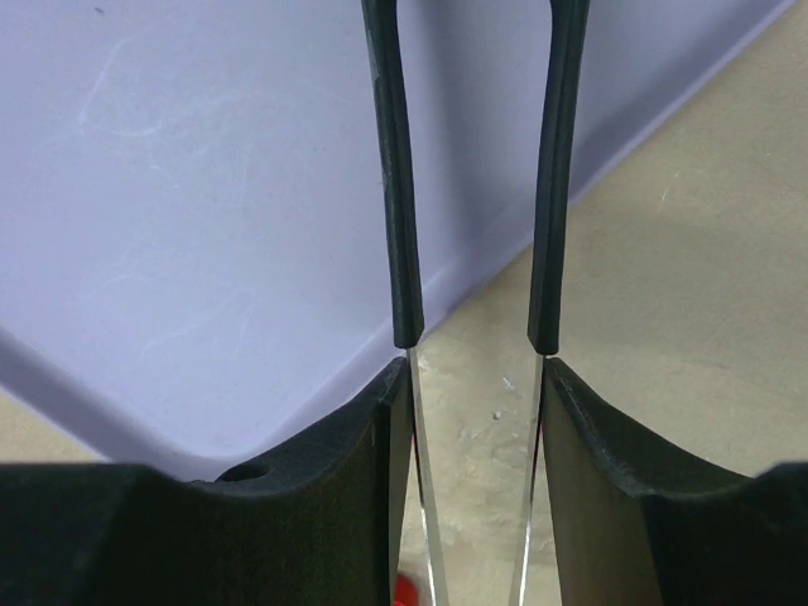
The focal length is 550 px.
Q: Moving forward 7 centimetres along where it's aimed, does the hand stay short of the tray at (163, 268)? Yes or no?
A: No.
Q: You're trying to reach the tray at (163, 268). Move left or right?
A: Left.
